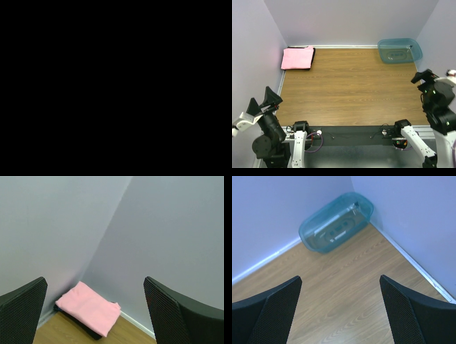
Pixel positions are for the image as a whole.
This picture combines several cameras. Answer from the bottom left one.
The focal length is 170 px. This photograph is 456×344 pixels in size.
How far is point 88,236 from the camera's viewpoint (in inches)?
27.59

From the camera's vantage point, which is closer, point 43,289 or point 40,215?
point 43,289

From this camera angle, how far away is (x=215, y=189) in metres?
0.70

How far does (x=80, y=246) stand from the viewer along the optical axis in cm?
69.5

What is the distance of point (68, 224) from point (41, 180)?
190 mm

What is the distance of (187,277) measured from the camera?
804 millimetres

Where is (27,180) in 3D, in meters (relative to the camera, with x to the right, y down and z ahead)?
(-0.157, -0.147, 0.307)

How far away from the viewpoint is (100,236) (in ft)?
2.76

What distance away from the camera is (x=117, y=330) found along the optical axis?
79.8cm

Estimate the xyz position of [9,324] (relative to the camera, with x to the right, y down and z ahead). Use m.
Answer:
(-0.054, 0.034, 0.087)

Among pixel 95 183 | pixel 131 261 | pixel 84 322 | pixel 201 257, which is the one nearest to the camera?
pixel 95 183

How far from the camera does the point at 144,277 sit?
2.818ft

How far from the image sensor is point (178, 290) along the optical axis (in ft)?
2.72

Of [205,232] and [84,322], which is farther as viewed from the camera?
[205,232]

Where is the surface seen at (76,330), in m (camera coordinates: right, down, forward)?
(-0.140, 0.280, 0.673)

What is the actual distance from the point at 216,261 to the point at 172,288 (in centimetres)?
21.7

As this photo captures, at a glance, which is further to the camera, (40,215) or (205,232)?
(205,232)

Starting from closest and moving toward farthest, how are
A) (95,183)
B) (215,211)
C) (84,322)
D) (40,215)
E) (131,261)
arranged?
1. (40,215)
2. (95,183)
3. (84,322)
4. (215,211)
5. (131,261)

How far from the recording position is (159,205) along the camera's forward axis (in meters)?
0.77

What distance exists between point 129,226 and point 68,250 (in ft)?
1.12

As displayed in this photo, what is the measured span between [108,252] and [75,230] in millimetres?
322

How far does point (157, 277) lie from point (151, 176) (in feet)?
1.50

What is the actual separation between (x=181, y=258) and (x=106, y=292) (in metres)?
0.41
